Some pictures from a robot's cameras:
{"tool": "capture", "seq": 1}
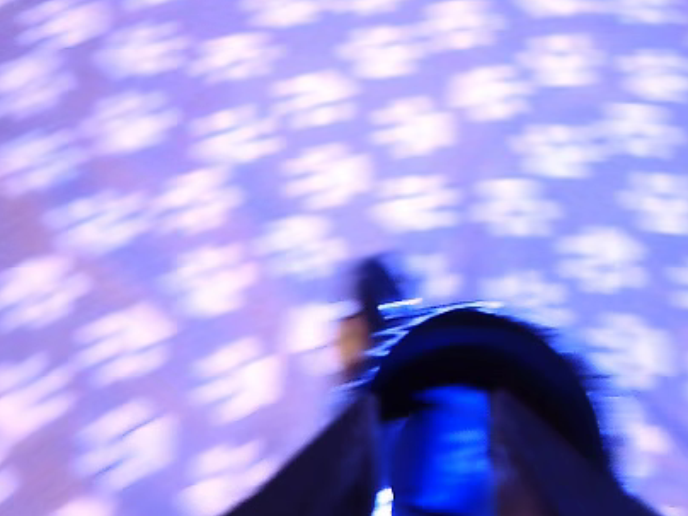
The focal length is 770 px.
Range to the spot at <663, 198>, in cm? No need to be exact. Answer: 34 cm
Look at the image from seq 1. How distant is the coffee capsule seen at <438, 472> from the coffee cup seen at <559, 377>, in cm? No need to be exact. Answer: 5 cm
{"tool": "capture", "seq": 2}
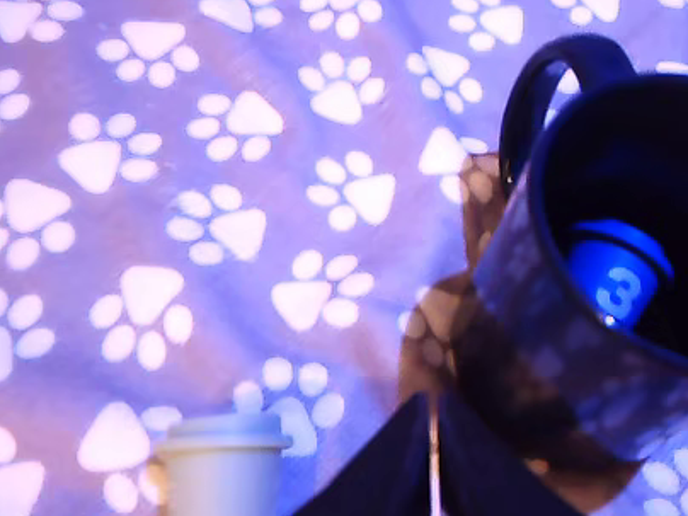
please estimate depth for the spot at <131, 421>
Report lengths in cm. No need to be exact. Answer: 23 cm
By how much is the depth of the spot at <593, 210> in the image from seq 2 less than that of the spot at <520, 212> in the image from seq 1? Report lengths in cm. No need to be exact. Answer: 11 cm
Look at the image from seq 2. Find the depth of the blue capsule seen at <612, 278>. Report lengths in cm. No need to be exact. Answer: 22 cm
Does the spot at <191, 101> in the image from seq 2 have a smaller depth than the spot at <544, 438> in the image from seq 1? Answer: nope
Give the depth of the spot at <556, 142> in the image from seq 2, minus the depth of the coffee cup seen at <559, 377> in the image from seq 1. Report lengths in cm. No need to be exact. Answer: -6 cm
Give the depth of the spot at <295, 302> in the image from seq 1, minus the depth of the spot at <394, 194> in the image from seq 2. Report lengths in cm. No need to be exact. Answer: 5 cm
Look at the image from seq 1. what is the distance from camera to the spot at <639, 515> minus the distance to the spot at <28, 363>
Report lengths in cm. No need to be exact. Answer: -24 cm
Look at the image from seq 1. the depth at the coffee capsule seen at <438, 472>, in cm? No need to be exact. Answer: 26 cm
